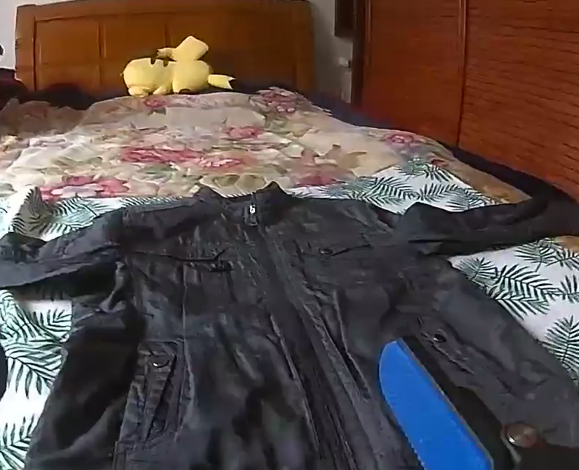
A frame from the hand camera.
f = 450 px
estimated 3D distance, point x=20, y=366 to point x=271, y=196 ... 0.528m.
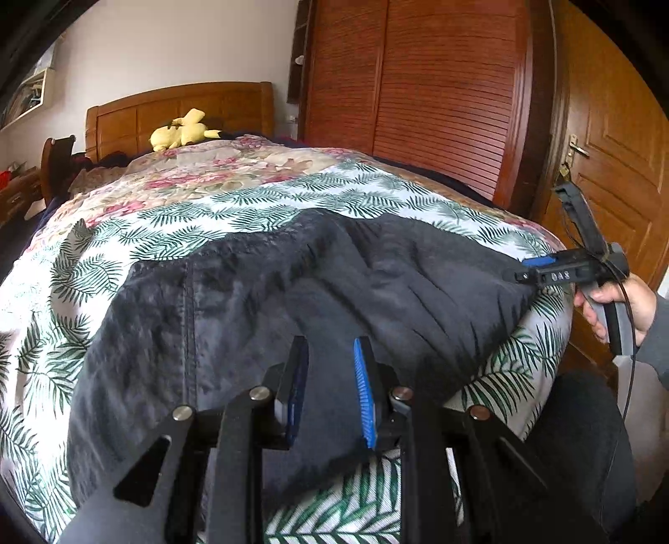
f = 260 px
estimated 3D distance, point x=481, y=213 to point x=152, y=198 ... 0.912m.
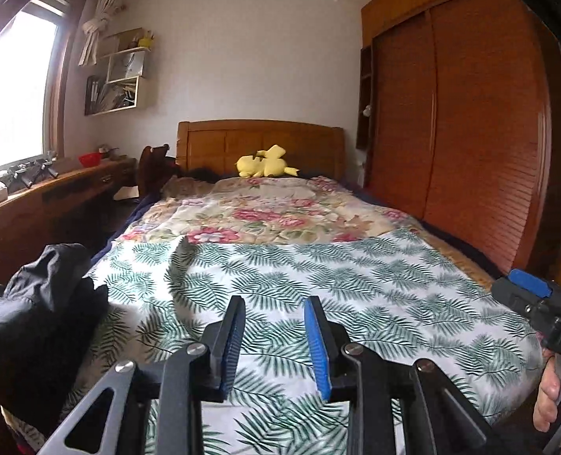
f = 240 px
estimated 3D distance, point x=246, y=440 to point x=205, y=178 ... 1.725m.
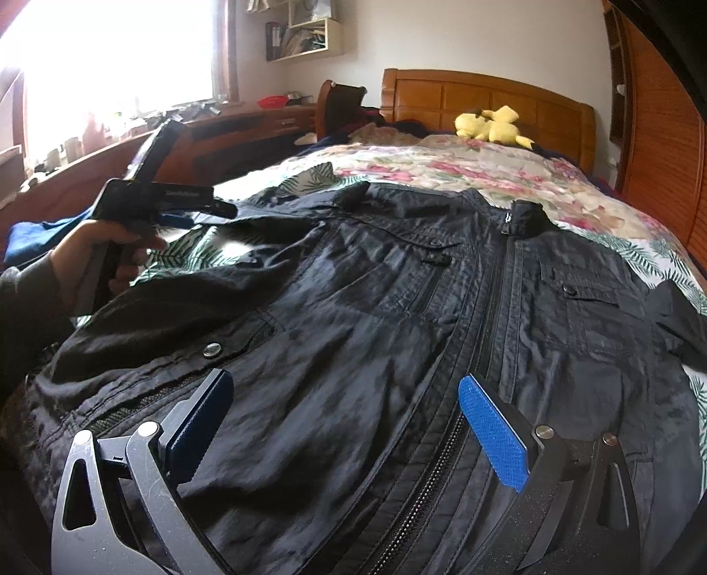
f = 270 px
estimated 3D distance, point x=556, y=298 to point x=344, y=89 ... 1.350m.
